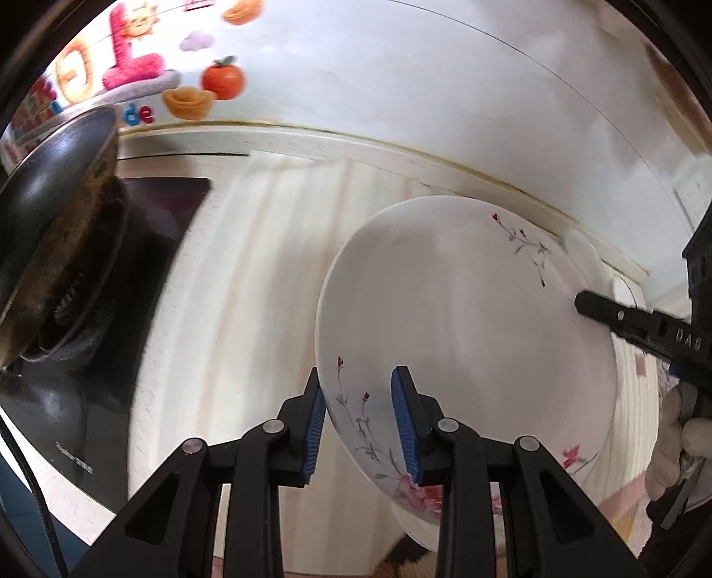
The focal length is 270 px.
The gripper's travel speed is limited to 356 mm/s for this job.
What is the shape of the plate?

The plate is round.

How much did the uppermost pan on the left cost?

The price of the pan cannot be determined from the photo.

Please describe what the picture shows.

The picture shows black gripper jaws in front of a white plate with a floral pattern on a pale kitchen counter, with dark pans on a black surface to the left and colourful food pictures on the wall behind.

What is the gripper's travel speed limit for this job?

356 mm/s

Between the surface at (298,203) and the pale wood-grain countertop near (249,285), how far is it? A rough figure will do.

0.11 metres

